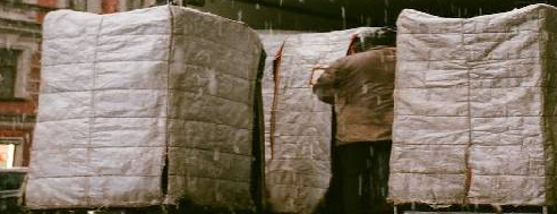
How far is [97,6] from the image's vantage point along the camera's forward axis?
109 ft

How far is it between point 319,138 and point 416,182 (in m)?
1.42

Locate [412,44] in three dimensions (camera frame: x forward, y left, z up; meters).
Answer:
(6.82, -0.96, 0.45)

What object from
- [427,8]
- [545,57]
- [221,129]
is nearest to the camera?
[545,57]

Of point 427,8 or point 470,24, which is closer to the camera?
point 470,24

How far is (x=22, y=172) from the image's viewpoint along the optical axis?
17.9 metres

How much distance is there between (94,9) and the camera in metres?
33.4

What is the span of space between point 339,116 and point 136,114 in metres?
1.55

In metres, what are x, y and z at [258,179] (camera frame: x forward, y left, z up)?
(8.07, 0.15, -0.60)

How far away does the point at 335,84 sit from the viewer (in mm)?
7374

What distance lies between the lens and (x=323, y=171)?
7820 millimetres

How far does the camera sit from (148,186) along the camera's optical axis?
6927mm

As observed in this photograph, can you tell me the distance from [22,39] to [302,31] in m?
22.6

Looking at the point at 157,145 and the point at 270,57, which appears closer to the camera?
the point at 157,145

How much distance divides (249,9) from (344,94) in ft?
9.20

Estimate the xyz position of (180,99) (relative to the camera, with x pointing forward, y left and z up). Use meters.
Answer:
(7.08, 0.69, 0.06)

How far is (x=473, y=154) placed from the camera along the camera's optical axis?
6474mm

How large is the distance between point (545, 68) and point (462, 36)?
657 mm

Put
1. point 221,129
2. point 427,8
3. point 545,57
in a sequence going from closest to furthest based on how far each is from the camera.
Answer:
point 545,57 → point 221,129 → point 427,8

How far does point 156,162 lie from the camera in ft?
22.7

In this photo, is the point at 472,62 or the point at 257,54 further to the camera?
the point at 257,54

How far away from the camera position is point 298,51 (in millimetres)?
8197

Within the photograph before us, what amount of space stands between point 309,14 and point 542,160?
455 cm
